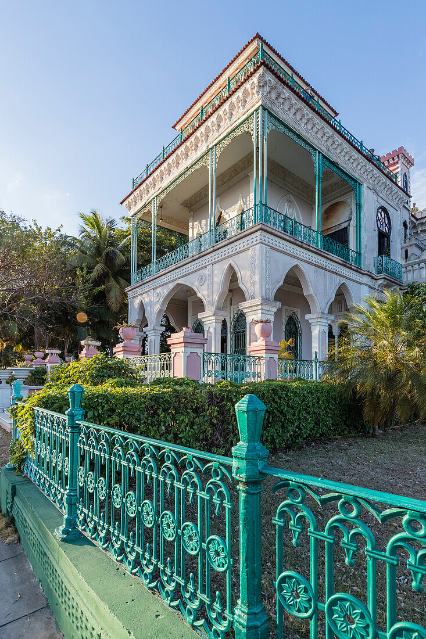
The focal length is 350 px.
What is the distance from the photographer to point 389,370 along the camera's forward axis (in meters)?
7.25

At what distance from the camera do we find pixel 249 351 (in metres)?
9.15

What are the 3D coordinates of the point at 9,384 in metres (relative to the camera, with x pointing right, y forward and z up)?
(-7.09, 12.31, -2.25)

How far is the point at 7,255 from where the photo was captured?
12805mm

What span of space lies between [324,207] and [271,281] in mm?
7170

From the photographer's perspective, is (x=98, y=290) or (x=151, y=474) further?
(x=98, y=290)

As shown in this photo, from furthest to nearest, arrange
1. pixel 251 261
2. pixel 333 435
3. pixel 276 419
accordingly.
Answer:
pixel 251 261 → pixel 333 435 → pixel 276 419

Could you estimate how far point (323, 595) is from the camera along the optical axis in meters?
2.40

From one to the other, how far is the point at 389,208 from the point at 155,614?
57.0 feet

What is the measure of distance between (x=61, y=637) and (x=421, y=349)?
740cm

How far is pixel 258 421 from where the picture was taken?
4.56ft

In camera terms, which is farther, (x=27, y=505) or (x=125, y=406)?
(x=125, y=406)

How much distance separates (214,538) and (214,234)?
37.2ft

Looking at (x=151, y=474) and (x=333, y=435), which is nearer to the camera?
(x=151, y=474)

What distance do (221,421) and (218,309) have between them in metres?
6.46

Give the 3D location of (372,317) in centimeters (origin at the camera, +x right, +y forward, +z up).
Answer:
(365, 811, 5)

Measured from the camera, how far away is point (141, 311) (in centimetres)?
1611

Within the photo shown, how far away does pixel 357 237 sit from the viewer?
1391 centimetres

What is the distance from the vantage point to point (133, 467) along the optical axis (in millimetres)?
2029

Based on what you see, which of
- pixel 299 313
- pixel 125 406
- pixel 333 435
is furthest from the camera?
pixel 299 313

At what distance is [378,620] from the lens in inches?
85.3

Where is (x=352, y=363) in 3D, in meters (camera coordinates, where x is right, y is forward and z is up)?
(3.05, 7.73, -0.96)

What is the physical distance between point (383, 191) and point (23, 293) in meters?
15.5
